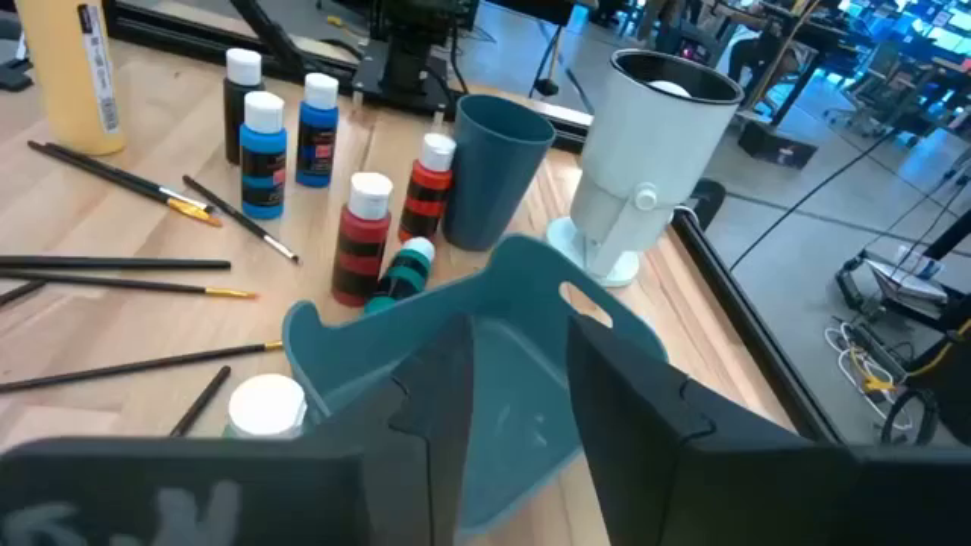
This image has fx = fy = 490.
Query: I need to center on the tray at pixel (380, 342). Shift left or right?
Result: The answer is left.
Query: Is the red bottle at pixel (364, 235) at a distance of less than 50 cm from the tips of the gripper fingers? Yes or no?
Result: Yes.
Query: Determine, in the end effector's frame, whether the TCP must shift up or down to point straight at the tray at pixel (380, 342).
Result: Shift down.
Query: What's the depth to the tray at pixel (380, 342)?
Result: 31.1 cm, roughly.
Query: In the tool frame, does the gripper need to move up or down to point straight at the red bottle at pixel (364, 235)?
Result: Move the gripper down.
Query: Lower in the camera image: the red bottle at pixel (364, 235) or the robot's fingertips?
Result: In the camera image, the robot's fingertips appear lower than the red bottle at pixel (364, 235).
